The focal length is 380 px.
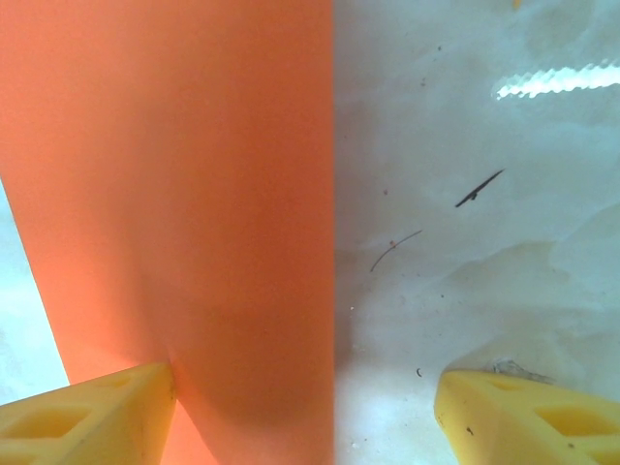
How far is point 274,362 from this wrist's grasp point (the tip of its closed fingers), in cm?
1.0

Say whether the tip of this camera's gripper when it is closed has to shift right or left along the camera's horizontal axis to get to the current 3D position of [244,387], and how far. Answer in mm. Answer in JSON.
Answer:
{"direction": "left", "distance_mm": 18}

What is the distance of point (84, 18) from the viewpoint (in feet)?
0.246

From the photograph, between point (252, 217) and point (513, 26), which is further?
point (252, 217)

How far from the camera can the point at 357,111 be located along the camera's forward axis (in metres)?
0.071

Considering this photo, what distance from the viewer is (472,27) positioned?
6.3 centimetres

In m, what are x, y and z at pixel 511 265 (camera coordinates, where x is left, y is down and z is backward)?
(-0.040, 0.006, -0.076)

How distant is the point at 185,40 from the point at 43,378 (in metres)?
0.114

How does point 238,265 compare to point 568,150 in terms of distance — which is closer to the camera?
point 568,150

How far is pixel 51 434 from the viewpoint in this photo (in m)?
0.071

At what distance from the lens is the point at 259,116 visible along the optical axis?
0.075 m

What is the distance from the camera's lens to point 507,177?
0.230ft

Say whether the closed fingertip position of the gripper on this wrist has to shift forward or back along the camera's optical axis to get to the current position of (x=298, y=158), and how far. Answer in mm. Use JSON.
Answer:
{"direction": "back", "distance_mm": 17}

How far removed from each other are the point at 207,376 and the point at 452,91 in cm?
8.8

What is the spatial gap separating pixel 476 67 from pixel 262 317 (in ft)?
0.222

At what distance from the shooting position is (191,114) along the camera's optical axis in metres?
0.078

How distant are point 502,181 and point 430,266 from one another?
2.2 centimetres

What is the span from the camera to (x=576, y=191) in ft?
0.224

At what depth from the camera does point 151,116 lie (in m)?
0.080

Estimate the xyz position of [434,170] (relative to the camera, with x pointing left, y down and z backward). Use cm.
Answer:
(-2.4, -1.2, -7.2)

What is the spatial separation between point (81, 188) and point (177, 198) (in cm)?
2.6

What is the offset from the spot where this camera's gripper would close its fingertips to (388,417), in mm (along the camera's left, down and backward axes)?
(-19, 11, -3)

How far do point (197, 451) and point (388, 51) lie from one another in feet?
0.372

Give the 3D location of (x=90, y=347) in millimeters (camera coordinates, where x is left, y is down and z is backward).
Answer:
(63, 32, -108)
